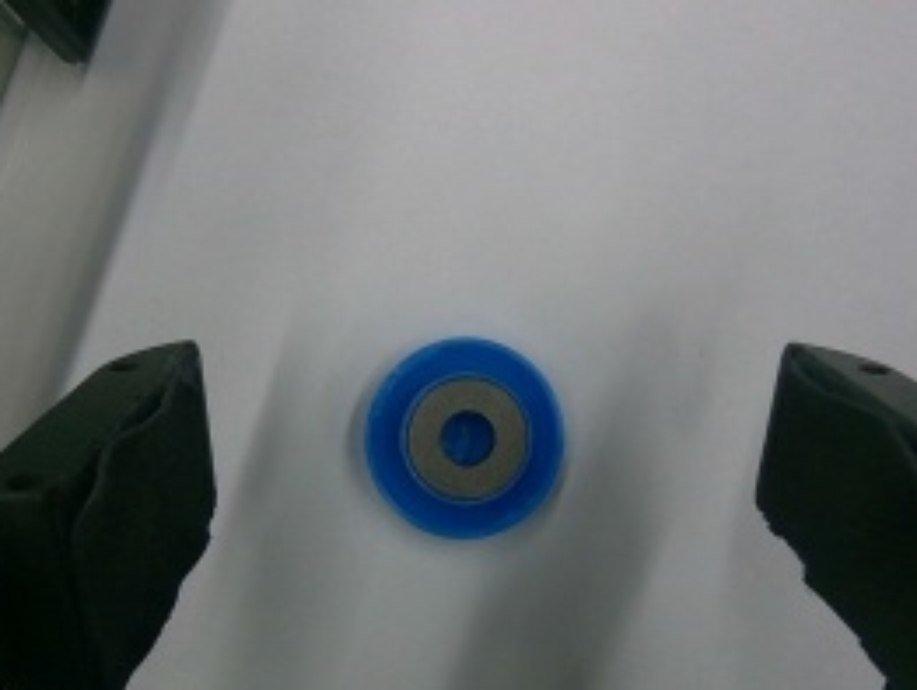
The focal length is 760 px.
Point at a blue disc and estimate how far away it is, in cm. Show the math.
Location: (467, 443)
Edges: (376, 483), (552, 395)
Size in the image = √((552 − 376)² + (483 − 395)²) = 197 px
Physical size ≈ 2.9 cm
Depth = focal length × physical size / size in the image = 760 × 2.9 / 197 = 11.2 cm
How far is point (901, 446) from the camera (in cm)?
7.3
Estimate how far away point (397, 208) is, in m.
0.117
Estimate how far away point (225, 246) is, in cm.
11.4
